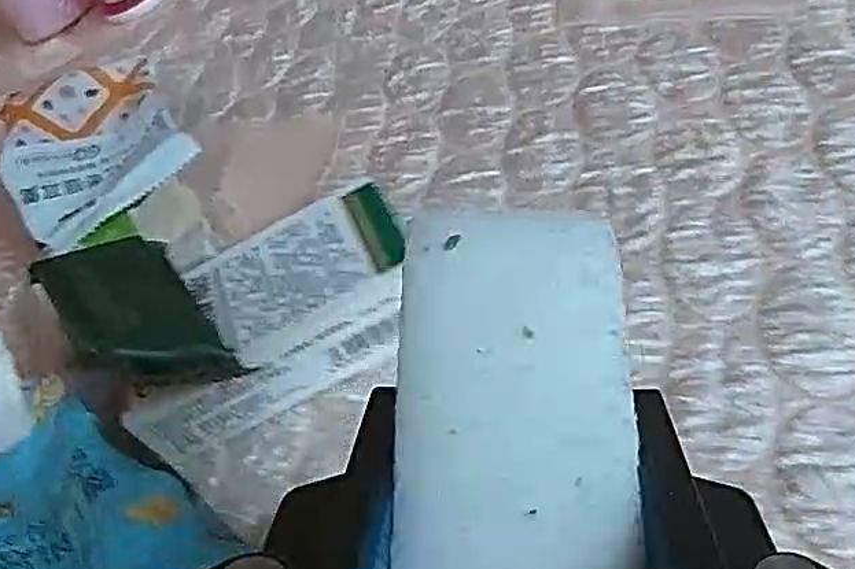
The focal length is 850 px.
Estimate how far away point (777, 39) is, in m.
0.31
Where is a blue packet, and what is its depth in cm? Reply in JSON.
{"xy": [76, 538], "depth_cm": 17.5}
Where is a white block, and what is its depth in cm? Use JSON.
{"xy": [518, 532], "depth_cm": 8.8}
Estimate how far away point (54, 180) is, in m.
0.33
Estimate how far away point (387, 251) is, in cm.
24.7
